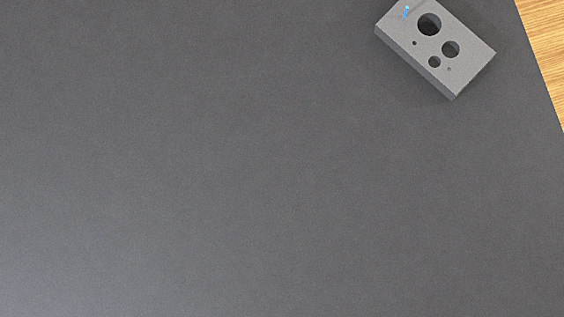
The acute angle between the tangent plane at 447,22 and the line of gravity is 90 degrees.
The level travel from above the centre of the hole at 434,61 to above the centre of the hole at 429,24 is 6.1 centimeters.
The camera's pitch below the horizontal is 80 degrees.
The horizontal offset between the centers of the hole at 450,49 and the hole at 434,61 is 3.2 centimeters.
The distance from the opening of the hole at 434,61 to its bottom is 2.0 centimeters.
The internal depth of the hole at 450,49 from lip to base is 2.9 centimeters.
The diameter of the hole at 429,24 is 3.8 centimeters.
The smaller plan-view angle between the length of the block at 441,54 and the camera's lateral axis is 44 degrees.
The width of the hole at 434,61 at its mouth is 1.9 centimeters.
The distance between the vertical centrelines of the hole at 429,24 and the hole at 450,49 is 5.2 centimeters.
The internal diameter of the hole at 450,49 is 2.8 centimeters.
